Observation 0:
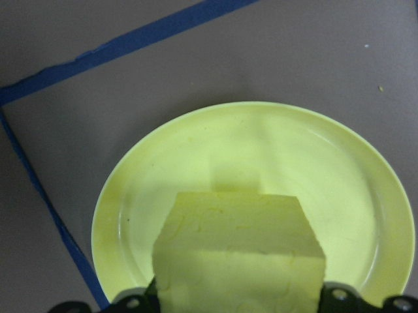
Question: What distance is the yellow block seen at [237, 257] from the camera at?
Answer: About 11.1 cm.

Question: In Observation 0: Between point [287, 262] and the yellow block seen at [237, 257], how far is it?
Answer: About 1.8 cm.

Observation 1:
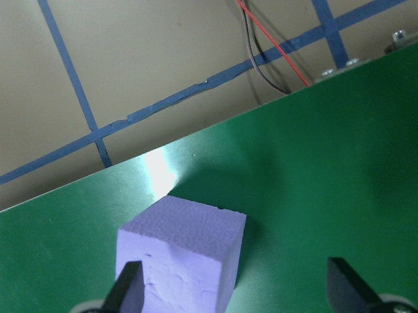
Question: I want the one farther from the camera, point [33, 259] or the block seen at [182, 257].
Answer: Point [33, 259].

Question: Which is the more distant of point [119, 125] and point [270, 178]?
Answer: Point [119, 125].

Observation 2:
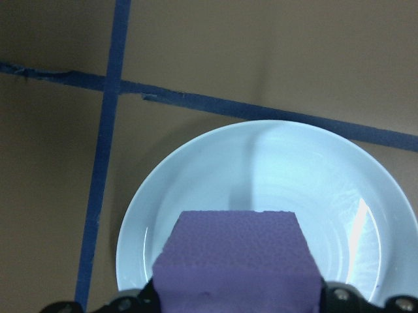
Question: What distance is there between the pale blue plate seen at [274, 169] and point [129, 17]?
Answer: About 13.6 cm.

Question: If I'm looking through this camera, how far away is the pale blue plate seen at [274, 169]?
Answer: About 19.9 cm.

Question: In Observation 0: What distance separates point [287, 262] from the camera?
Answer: About 11.0 cm.

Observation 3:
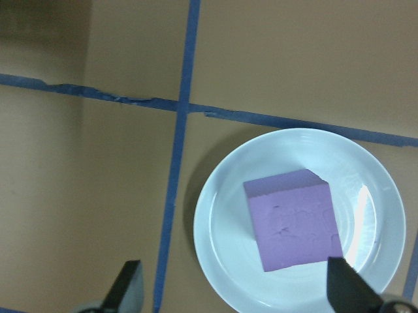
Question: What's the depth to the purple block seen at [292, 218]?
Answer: About 23.3 cm.

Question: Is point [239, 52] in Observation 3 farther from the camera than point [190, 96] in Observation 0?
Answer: Yes.

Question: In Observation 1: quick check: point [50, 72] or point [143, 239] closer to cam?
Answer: Point [143, 239].

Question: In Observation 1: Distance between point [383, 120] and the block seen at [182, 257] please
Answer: About 13.7 cm.

